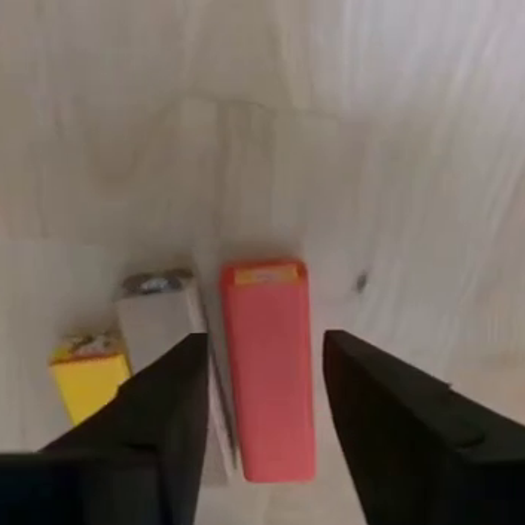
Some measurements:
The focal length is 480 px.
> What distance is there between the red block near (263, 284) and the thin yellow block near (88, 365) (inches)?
2.2
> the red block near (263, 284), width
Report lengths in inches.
0.9
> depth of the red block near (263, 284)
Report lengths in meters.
0.131
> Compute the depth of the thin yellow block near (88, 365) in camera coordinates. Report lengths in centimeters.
14.0
